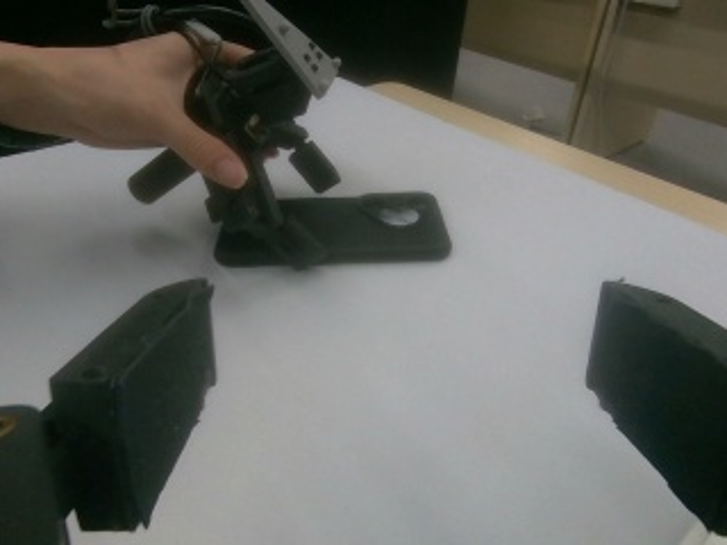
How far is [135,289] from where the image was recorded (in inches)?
12.54

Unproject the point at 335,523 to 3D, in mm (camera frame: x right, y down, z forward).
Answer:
(-12, 103, 203)

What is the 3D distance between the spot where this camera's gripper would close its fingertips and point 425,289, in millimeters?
211

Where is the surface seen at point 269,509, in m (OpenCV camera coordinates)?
(-0.040, 0.100, 0.207)

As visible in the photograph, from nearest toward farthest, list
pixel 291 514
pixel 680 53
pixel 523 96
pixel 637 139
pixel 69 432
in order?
pixel 69 432, pixel 291 514, pixel 680 53, pixel 637 139, pixel 523 96

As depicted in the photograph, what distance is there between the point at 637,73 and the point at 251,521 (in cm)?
173.4

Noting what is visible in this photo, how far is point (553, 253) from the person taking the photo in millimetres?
353

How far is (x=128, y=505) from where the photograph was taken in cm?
6.6

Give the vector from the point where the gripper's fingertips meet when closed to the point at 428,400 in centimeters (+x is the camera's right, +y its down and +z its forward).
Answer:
(2.6, 5.9, 13.9)

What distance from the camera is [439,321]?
29.8 centimetres

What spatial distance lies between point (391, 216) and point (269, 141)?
104mm

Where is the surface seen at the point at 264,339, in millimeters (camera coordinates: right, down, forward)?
(-57, 39, 285)

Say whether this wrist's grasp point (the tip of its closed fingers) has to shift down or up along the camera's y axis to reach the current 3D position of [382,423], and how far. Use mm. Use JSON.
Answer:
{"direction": "down", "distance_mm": 67}

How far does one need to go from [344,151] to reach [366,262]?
0.179m

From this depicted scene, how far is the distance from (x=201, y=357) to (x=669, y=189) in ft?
1.660

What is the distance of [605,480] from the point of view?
218 mm

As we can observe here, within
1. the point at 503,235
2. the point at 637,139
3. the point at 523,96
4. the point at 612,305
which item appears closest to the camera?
the point at 612,305

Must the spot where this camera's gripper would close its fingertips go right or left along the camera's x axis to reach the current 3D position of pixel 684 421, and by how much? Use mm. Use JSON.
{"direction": "right", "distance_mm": 42}

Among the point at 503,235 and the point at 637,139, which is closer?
the point at 503,235

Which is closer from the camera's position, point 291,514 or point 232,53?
point 291,514

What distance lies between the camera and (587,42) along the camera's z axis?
61.81 inches

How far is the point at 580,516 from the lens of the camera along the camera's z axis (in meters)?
0.205

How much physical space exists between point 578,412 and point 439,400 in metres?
0.069

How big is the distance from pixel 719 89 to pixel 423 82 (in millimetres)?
825

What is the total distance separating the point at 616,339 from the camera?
0.305 feet

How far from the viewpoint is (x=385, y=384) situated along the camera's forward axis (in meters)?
0.260

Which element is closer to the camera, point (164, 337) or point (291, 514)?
point (164, 337)
